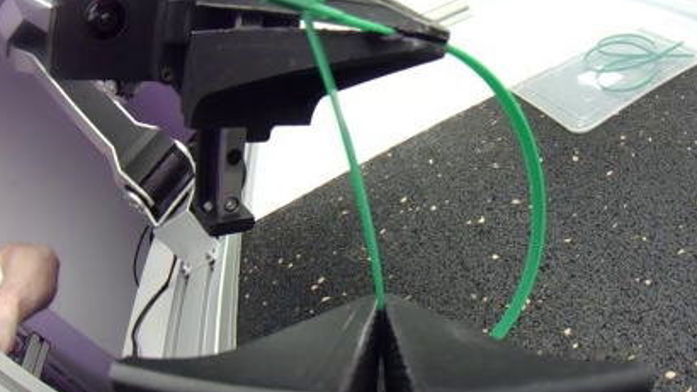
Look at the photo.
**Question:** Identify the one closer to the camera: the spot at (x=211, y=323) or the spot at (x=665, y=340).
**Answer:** Comparing how far the spot at (x=211, y=323) and the spot at (x=665, y=340) are from the camera, the nearer is the spot at (x=665, y=340).

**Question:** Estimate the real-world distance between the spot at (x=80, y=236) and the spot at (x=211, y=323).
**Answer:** The straight-line distance between the spot at (x=80, y=236) and the spot at (x=211, y=323) is 1248 mm.

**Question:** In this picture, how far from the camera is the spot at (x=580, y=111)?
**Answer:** The distance from the camera to the spot at (x=580, y=111) is 321 mm.

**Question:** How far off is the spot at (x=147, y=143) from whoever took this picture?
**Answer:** In this image, the depth of the spot at (x=147, y=143) is roughly 369 mm.

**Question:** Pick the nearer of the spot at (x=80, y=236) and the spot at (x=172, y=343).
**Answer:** In the depth comparison of the spot at (x=80, y=236) and the spot at (x=172, y=343), the closer one is the spot at (x=172, y=343).

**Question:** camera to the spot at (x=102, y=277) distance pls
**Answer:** The spot at (x=102, y=277) appears at a camera distance of 1243 mm.

